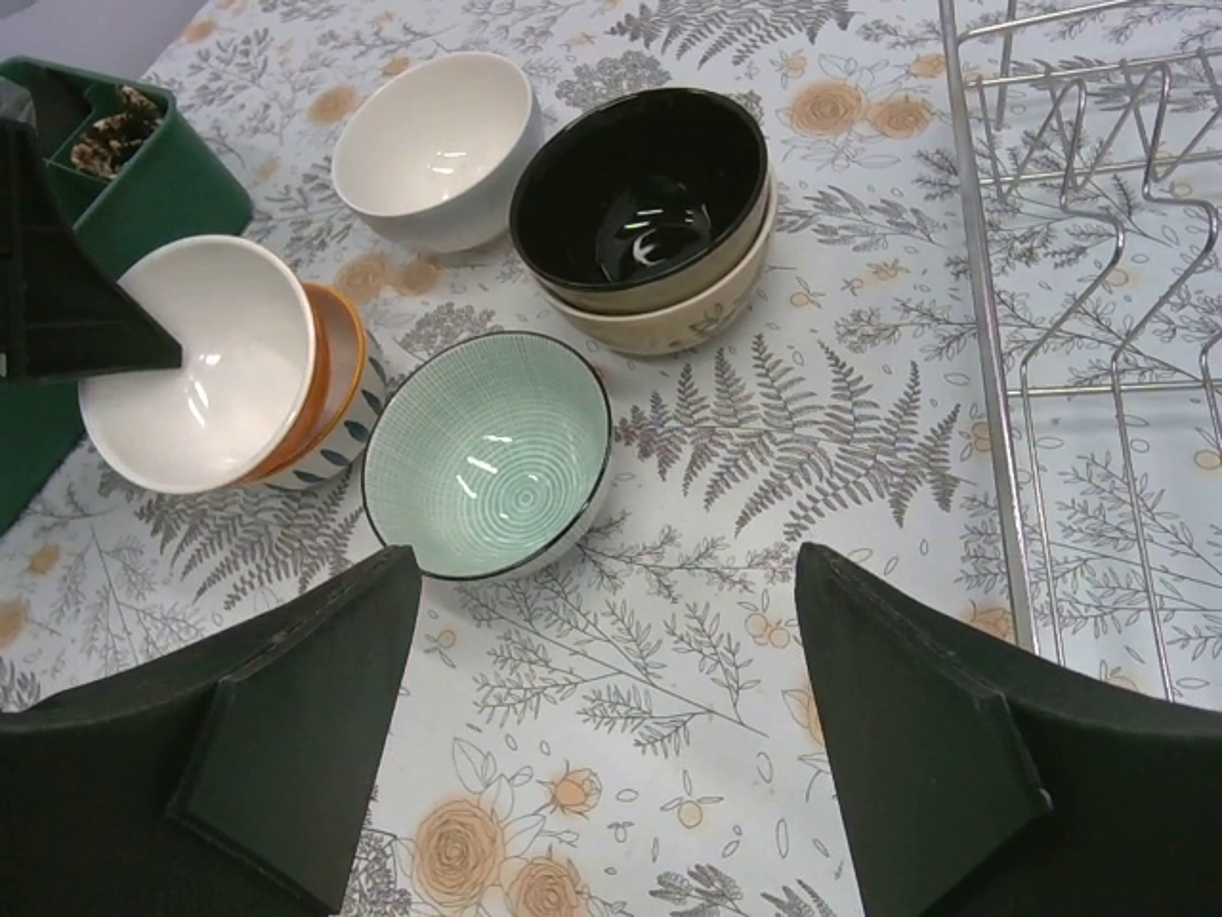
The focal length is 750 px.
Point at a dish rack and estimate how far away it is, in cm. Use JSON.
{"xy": [1089, 157], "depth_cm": 35.0}
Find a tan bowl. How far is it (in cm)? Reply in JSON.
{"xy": [680, 325], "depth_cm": 31.6}
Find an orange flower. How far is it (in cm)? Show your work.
Pixel: (902, 115)
Edges: (867, 117), (930, 117)
Apparent size = 930 - 867 = 63 px
Actual size ≈ 3.1 cm
Depth = focal length × actual size / apparent size = 750 × 3.1 / 63 = 36.9 cm
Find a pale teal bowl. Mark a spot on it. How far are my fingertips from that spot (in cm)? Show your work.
Where the fingertips would meet: pixel (604, 563), depth ≈ 14.9 cm
Pale teal bowl: pixel (485, 476), depth ≈ 35.4 cm
Ahead = object depth - fingertip depth = 35.4 - 14.9 = 20.5 cm
Right of the fingertips ≈ -5.8 cm
Down from the fingertips ≈ -1.5 cm
Total distance = √(ahead² + right² + down²) = √(20.5² + (-5.8)² + (-1.5)²) = 21.4 cm
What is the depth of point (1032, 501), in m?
0.294
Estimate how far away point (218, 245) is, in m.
0.333
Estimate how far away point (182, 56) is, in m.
0.643
